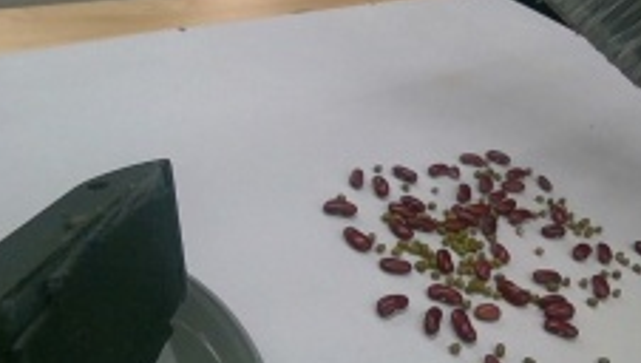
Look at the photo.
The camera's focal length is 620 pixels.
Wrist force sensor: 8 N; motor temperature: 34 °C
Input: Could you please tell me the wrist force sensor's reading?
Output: It reads 8 N.
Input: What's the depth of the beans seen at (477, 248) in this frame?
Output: The depth is 31.3 cm.
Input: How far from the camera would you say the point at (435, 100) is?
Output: 44.4 cm.
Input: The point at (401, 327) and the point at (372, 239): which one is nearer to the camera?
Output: The point at (401, 327), it seems.
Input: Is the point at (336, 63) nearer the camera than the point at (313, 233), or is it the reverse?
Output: The point at (313, 233) is closest.
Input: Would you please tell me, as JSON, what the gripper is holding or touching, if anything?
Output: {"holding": null, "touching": null, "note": "nothing is clearly seen being held or touched"}
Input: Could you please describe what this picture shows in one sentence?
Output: Dark red beans and smaller green ones are scattered on a white surface, with a dark gripper part and the rim of a clear, round object at the lower left.
